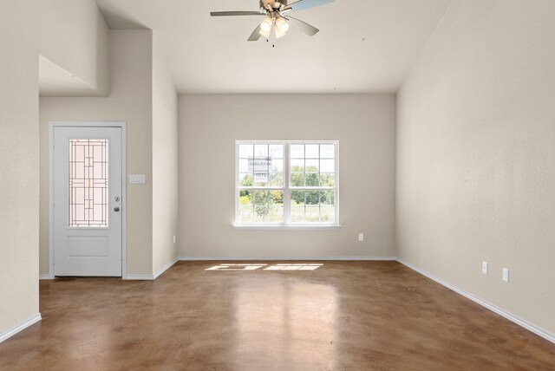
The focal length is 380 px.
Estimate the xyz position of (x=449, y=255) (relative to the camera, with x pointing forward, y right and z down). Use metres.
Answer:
(4.68, 2.14, 0.87)

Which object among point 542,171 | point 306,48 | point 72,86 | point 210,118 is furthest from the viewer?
point 210,118

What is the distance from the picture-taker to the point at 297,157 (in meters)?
6.73

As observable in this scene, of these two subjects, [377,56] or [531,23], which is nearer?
[531,23]

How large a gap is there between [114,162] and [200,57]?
1.99 meters

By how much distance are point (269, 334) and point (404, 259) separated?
375cm

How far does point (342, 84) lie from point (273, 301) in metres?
3.90

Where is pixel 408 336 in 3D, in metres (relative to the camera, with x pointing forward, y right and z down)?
(3.09, 1.07, 1.24)

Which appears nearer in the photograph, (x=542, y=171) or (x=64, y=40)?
(x=542, y=171)

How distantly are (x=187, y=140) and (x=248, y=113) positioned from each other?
1.17m

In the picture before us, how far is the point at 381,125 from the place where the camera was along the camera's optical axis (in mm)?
6648

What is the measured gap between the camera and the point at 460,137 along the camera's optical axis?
14.5 feet

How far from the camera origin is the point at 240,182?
6.70 meters

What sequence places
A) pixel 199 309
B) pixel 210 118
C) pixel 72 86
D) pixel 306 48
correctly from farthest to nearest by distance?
pixel 210 118
pixel 306 48
pixel 72 86
pixel 199 309

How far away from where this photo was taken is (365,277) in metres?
5.22

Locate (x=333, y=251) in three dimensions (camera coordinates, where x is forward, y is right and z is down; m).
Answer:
(6.57, 0.98, 1.16)

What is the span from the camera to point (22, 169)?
3.25 metres

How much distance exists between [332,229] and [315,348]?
380 cm

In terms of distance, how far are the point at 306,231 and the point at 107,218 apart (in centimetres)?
320

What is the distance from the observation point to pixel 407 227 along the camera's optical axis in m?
6.09

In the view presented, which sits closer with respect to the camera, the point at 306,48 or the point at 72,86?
the point at 72,86

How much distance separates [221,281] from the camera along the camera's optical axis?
16.4 ft

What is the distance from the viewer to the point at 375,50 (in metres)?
5.49
